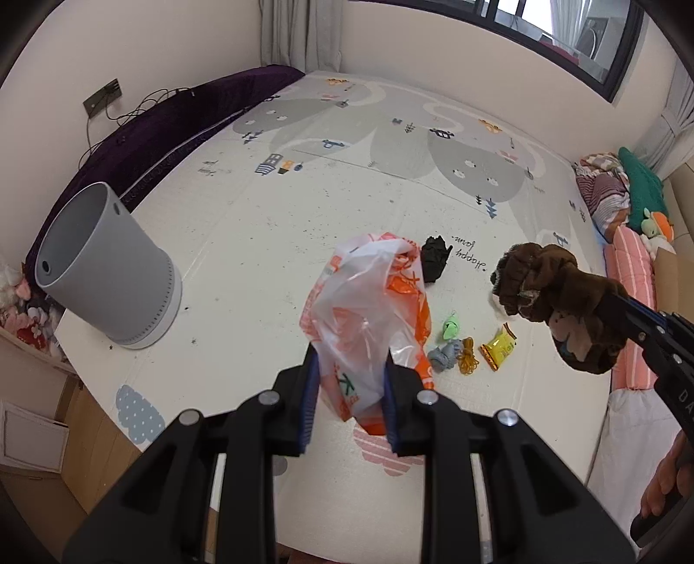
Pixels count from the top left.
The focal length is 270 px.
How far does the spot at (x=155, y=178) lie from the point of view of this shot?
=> 69.7 cm
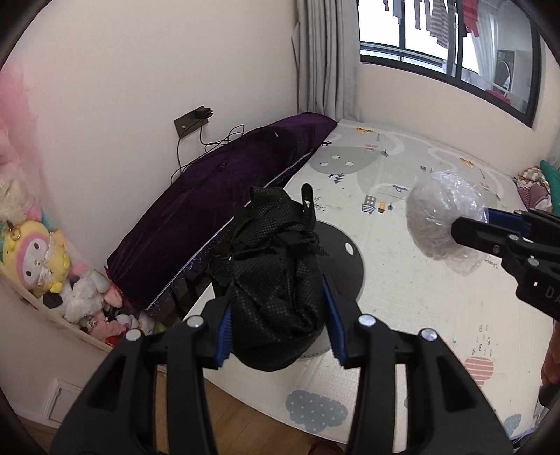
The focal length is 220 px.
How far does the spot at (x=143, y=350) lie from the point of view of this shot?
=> 5.6 cm
